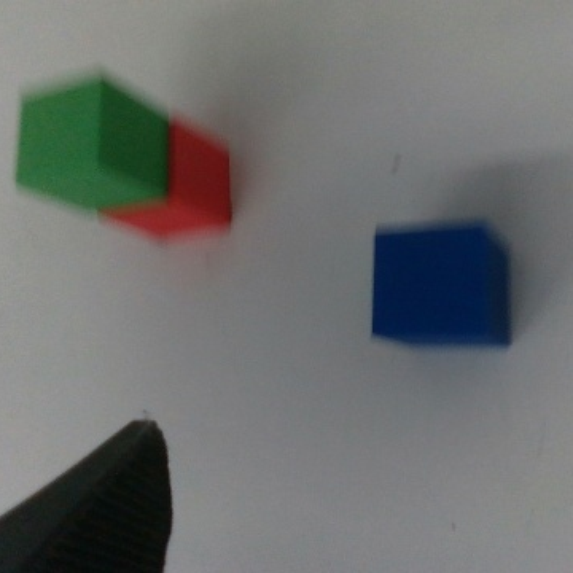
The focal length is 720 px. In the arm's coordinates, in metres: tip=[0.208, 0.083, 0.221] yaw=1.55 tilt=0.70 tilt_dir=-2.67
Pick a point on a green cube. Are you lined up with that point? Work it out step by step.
Green cube: pixel (94, 132)
Spot straight below the gripper: (546, 480)
Gap right in the picture ≈ -0.166 m
Gap up in the picture ≈ 0.146 m
Picture right, in the arm's axes = (cos(yaw), sin(yaw)) = (cos(1.55), sin(1.55)) = (0.021, 1.000)
Picture up, in the arm's axes = (-sin(yaw), cos(yaw)) = (-1.000, 0.021)
Move = gap right × picture right + gap up × picture up = -0.166 × (0.021, 1.000) + 0.146 × (-1.000, 0.021) = (-0.149, -0.163) m
Target = tip + move = (0.208, 0.083) + (-0.149, -0.163) = (0.059, -0.080) m
Length of the move = √((-0.149)² + (-0.163)²) = 0.221 m
Lined up (within 0.02 m)? 0.221 ≥ 0.02, so no
